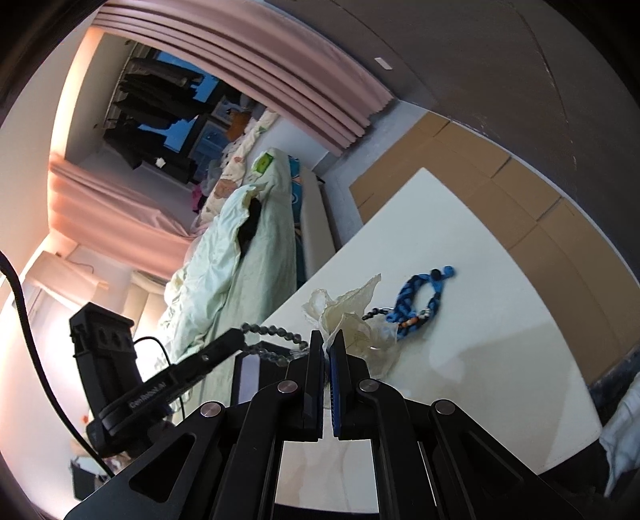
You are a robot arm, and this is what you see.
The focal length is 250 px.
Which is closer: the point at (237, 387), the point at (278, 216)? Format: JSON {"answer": "point at (237, 387)"}
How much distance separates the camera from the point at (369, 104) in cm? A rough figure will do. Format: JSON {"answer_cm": 133}
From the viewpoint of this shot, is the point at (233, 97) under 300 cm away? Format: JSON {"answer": true}
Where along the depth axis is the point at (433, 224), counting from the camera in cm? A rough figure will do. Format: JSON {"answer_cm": 26}
